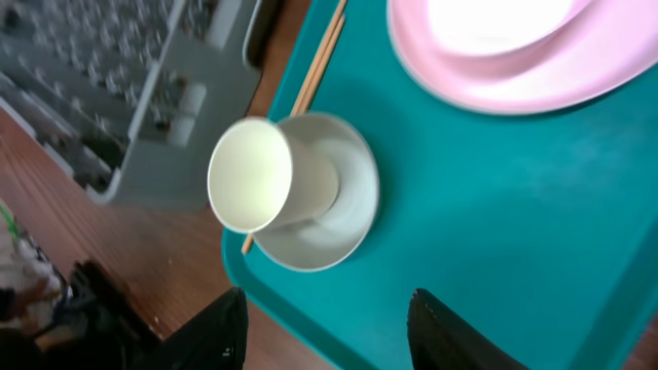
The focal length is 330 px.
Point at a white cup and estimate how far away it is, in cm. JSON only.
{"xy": [272, 180], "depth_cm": 21.5}
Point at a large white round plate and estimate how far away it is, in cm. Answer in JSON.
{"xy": [306, 246], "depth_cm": 28.1}
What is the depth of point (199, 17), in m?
0.273
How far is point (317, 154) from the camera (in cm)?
25.7
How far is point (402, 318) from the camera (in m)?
0.259
